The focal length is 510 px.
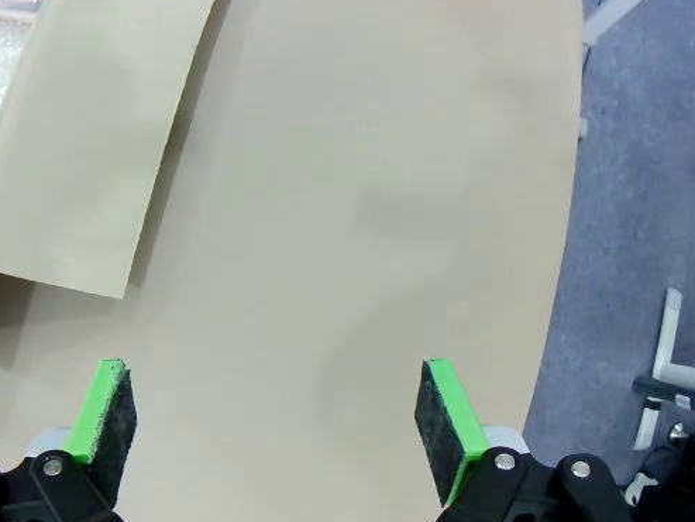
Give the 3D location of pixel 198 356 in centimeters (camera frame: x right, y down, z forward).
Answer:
(-11.7, 7.6, 38.5)

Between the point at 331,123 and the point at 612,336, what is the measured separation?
128.4 cm

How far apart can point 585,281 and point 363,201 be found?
1168 mm

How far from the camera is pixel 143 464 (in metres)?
0.377

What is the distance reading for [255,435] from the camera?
38.7 centimetres

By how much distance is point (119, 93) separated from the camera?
0.336 meters

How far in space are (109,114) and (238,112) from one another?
0.107m

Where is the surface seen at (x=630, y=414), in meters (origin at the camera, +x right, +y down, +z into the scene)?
(0.873, 0.471, 1.353)

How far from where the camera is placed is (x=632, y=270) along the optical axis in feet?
4.490

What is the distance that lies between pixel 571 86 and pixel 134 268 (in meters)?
0.420

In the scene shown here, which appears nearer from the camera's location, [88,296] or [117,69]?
[117,69]

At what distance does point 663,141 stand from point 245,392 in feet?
5.172

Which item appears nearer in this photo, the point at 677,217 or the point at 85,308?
the point at 85,308

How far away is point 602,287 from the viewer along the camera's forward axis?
1357 mm

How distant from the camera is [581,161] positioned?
136.7 centimetres

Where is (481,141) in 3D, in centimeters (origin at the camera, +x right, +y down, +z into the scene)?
(11.4, -10.0, 41.5)

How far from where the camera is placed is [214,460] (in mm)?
383

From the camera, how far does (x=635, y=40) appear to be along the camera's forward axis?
4.645ft

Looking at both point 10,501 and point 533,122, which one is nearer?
point 10,501

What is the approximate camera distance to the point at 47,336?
0.373 meters

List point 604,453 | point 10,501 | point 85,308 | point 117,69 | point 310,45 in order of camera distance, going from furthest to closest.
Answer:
point 604,453 → point 310,45 → point 85,308 → point 117,69 → point 10,501

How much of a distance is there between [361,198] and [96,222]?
0.671ft

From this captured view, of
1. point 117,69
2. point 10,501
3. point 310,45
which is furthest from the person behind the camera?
point 310,45
